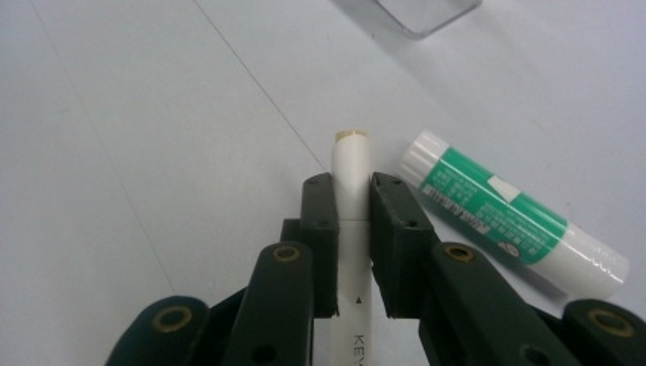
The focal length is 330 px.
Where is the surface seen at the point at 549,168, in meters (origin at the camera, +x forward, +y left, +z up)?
(0.169, -0.117, 0.008)

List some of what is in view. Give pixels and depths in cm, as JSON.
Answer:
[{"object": "white marker", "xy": [351, 162], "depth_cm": 10.1}, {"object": "glue stick", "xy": [509, 214], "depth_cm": 13.7}]

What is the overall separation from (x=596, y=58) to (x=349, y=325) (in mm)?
215

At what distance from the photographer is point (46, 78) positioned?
20.1cm

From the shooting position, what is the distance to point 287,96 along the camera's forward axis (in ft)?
0.622

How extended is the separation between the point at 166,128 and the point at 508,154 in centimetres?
18.6

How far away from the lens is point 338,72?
0.639 feet

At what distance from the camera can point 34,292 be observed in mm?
155

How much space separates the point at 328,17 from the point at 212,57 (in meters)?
0.077

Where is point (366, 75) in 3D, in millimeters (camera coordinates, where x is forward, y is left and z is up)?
(193, -26, 63)

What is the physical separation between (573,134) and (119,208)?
0.793 feet

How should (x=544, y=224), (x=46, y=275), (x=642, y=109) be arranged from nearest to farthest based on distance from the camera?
(x=544, y=224)
(x=46, y=275)
(x=642, y=109)

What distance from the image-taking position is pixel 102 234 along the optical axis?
0.164 meters

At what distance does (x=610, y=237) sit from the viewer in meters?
0.156

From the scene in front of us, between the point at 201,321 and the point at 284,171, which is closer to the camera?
the point at 201,321

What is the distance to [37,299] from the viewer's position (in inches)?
6.05

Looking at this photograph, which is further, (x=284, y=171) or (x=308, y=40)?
(x=308, y=40)

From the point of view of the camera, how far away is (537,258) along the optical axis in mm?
137
